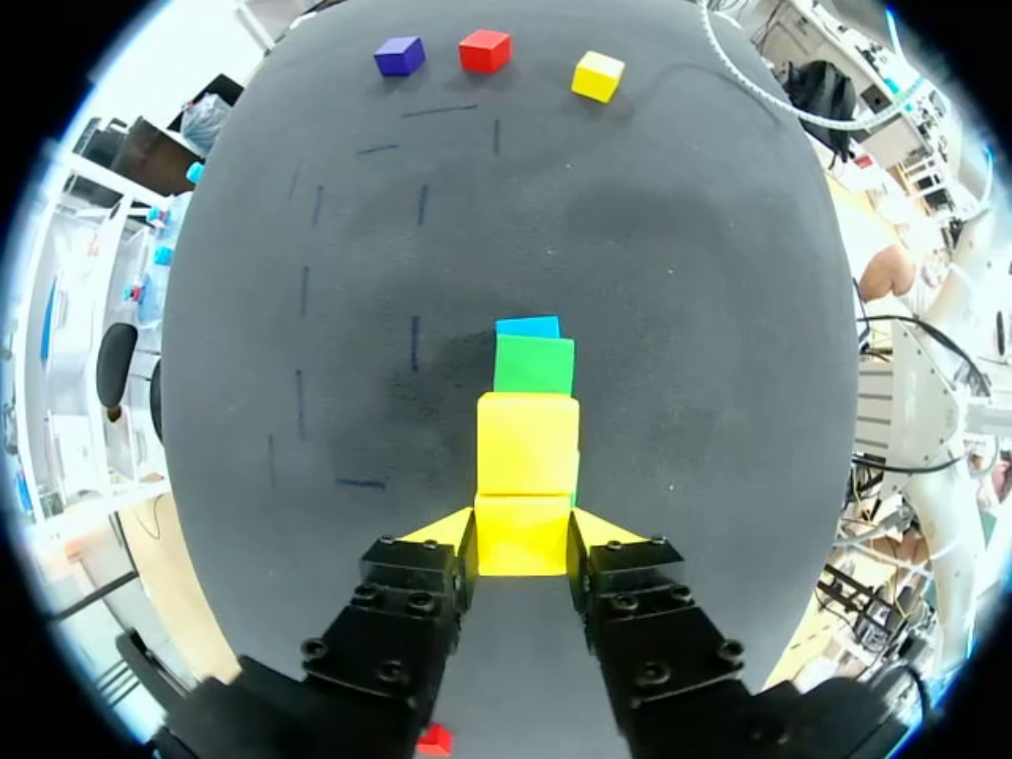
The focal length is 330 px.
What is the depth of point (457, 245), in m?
0.18
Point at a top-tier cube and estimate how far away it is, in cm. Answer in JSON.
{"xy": [522, 547], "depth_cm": 10.7}
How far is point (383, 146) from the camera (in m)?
0.18
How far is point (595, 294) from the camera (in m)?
0.19
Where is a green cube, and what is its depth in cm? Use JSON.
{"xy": [533, 364], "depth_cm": 12.7}
